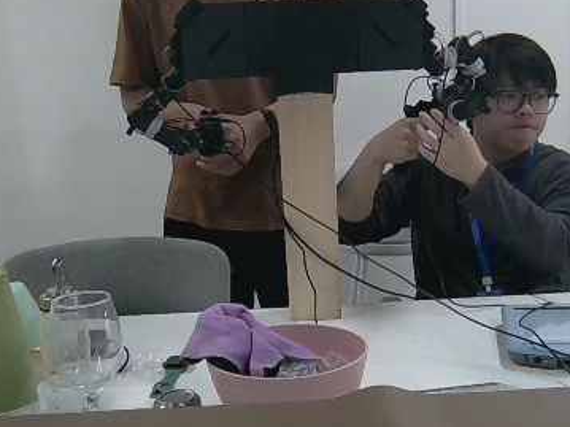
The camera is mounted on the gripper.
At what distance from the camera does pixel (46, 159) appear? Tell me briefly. Pixel (46, 159) sits 2.58 m from the camera.
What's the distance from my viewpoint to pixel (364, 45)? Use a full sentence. The distance between the camera and pixel (364, 45) comes out to 1.24 m.
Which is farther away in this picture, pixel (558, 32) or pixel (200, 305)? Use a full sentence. From the camera's viewpoint, the farther of pixel (558, 32) and pixel (200, 305) is pixel (558, 32).
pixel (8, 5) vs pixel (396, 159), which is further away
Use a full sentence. Measured from the camera, the farther of pixel (8, 5) and pixel (396, 159) is pixel (8, 5).
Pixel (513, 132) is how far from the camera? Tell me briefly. From the lens, pixel (513, 132) is about 1.44 m away.
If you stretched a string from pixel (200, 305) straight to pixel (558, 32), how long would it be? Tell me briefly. The straight-line distance between pixel (200, 305) and pixel (558, 32) is 1.71 m.
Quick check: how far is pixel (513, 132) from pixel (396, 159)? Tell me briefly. The distance separating pixel (513, 132) and pixel (396, 159) is roughly 0.25 m.
